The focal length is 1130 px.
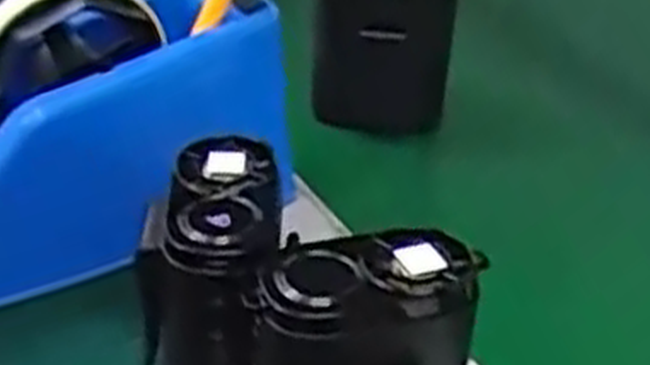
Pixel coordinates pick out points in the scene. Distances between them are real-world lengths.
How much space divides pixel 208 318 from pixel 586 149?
0.429 m

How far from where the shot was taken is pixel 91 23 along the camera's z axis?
455 millimetres

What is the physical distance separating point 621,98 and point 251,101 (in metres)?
0.333

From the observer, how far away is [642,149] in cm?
77.4

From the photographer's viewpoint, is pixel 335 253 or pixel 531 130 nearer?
pixel 335 253

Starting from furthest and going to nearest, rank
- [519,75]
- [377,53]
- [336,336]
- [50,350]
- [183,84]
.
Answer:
1. [519,75]
2. [377,53]
3. [183,84]
4. [50,350]
5. [336,336]

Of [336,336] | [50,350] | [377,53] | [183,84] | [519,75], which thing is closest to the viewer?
[336,336]

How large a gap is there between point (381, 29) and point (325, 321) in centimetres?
25.8

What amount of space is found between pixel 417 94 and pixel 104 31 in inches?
7.77

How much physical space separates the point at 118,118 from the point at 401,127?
0.683 ft

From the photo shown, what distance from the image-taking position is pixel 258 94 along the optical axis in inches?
19.49

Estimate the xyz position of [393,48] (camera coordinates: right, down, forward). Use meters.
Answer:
(0.034, -0.067, 0.572)

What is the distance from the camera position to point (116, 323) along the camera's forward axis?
44.4 cm

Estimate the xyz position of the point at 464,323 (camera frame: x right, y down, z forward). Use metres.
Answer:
(0.042, 0.043, 0.346)

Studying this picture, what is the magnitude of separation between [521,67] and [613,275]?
214 mm

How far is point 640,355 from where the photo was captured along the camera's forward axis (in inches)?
32.82

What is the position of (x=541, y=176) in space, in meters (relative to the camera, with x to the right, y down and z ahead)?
(0.135, -0.004, 0.712)

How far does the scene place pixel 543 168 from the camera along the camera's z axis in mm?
710

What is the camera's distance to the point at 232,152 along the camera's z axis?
39.1cm

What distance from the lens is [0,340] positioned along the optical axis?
16.91 inches

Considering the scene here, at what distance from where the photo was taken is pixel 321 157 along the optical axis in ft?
2.047

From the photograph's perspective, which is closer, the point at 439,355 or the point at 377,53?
the point at 439,355

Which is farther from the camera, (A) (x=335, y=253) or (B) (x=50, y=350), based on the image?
(B) (x=50, y=350)
